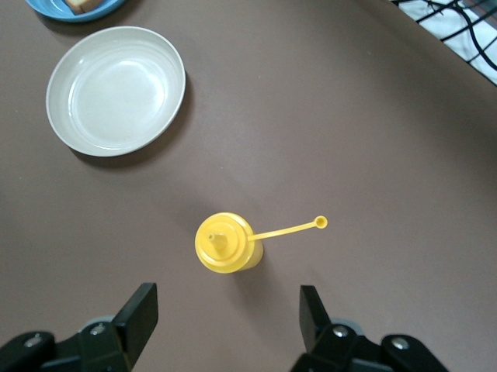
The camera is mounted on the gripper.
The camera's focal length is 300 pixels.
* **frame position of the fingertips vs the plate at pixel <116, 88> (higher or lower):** Lower.
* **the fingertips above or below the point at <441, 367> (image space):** Above.
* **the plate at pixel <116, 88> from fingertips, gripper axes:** 17.9 cm left; 17.0 cm up; 29.1 cm forward.
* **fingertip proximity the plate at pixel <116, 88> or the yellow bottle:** The yellow bottle.
